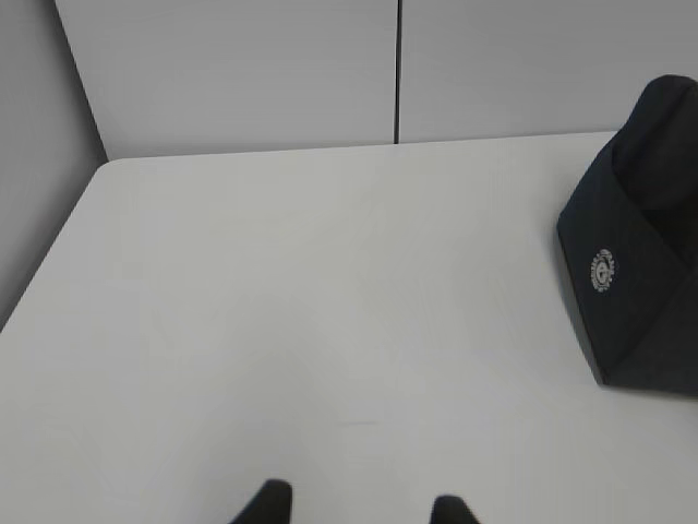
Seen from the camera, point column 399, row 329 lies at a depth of 18 in.
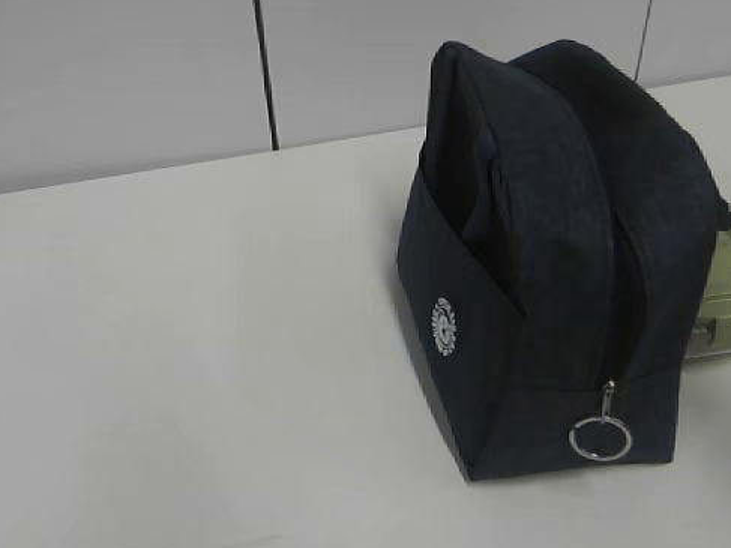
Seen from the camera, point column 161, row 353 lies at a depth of 20 in.
